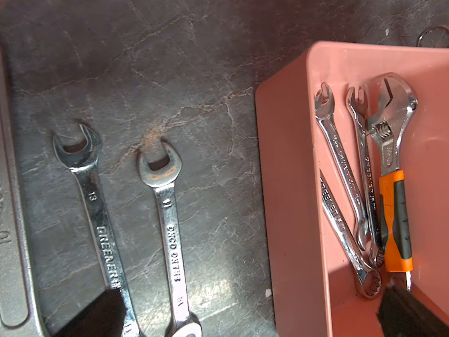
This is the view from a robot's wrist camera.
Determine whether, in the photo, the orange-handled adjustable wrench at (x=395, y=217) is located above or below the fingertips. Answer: above
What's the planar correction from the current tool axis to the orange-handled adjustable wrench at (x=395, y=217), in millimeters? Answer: right: 142 and down: 91
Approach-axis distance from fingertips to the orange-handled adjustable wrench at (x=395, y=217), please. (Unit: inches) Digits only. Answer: 5.8
